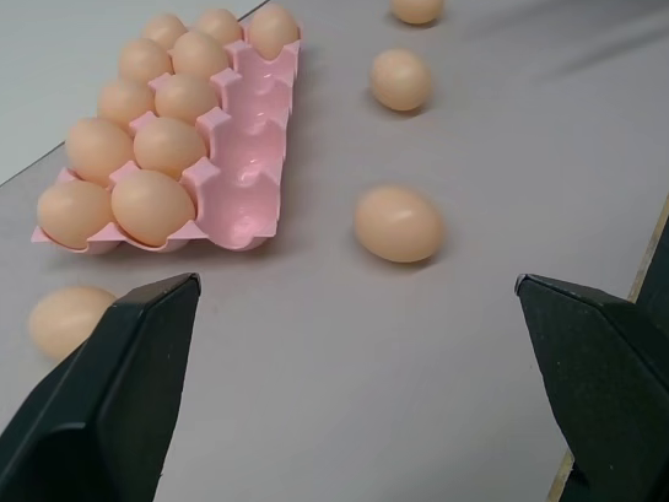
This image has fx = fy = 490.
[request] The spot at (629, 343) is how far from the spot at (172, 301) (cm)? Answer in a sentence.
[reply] A straight line from the spot at (172, 301) to the spot at (629, 343) would be 7.2 centimeters long.
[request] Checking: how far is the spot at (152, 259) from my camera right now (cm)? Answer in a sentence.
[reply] Relative to the camera, the spot at (152, 259) sits at a depth of 26.7 centimeters.
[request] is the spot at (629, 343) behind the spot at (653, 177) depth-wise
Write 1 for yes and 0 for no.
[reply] 0
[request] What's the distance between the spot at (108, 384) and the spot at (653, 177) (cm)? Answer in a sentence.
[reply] Between the spot at (108, 384) and the spot at (653, 177), the distance is 31.3 centimeters.
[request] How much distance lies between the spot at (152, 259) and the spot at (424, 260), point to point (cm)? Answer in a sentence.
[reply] The direct distance between the spot at (152, 259) and the spot at (424, 260) works out to 14.8 centimeters.
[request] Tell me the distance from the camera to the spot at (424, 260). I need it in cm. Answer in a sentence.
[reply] The spot at (424, 260) is at a depth of 24.9 centimeters.
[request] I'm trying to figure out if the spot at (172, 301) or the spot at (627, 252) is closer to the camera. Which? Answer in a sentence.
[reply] Of the two, the spot at (172, 301) and the spot at (627, 252), the one nearest the camera is the spot at (172, 301).
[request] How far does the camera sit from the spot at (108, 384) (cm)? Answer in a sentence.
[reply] The distance between the lens and the spot at (108, 384) is 6.1 centimeters.
